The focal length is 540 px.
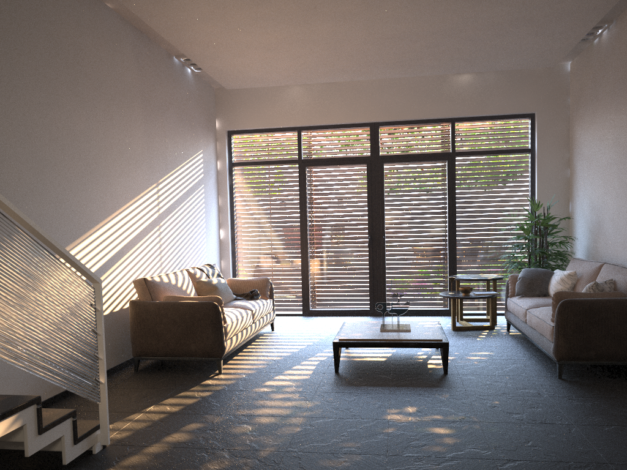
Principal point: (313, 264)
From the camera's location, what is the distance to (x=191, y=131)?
7.35 metres

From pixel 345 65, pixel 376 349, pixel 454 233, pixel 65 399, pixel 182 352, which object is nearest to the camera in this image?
pixel 65 399

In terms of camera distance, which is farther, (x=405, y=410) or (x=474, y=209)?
(x=474, y=209)

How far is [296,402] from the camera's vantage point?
4.18 m

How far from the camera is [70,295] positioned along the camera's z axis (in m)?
2.97

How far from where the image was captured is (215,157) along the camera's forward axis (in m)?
8.28

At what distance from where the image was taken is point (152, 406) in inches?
165

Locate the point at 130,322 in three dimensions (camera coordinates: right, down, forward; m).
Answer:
(-1.77, 0.56, 5.23)

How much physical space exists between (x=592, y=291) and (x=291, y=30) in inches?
154

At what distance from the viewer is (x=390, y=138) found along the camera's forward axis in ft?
26.7

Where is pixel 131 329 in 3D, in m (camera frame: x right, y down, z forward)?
(-1.74, 0.62, 5.20)

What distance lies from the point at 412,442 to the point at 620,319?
2.32m

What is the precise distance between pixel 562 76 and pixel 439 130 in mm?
1790

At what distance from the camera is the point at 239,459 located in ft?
10.3

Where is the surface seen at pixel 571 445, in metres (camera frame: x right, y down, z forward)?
(1.54, 1.08, 3.23)

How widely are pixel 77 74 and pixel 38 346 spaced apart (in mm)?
2963

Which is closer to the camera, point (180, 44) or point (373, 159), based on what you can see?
point (180, 44)

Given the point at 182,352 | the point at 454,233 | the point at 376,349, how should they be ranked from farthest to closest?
the point at 454,233, the point at 376,349, the point at 182,352

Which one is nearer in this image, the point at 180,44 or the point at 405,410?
the point at 405,410

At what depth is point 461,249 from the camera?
26.5 feet

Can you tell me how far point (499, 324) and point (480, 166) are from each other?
2.35 m

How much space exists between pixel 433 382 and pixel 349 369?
84cm

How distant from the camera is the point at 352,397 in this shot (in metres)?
4.27
